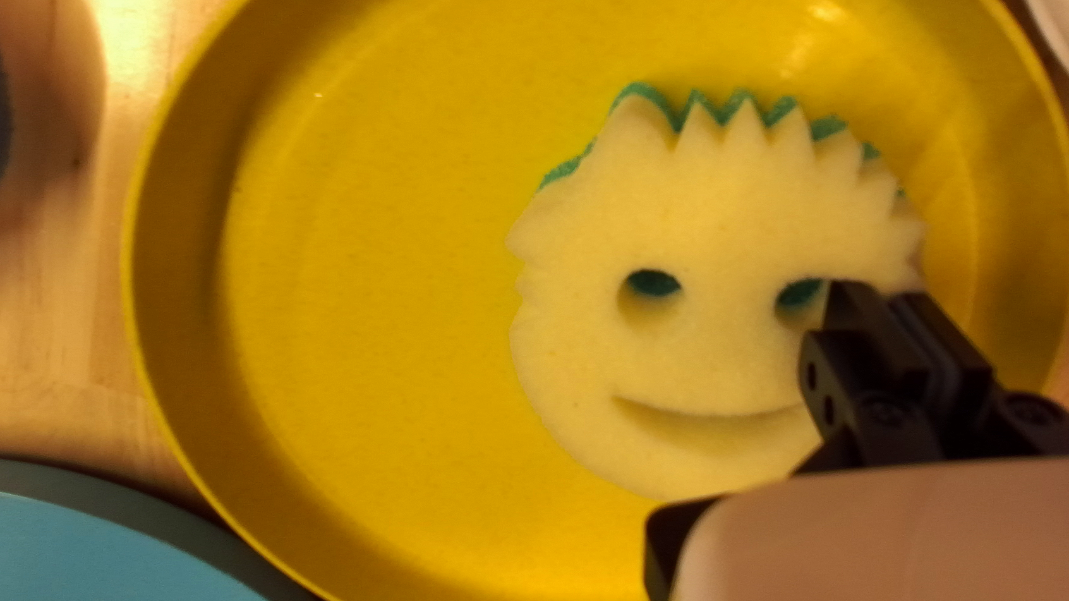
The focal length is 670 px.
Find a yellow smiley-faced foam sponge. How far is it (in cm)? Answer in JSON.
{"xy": [688, 230], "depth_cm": 14.4}
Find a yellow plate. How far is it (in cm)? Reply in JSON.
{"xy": [368, 126], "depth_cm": 16.9}
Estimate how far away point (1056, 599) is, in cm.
6.4
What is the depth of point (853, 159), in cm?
13.9
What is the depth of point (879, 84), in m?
0.165
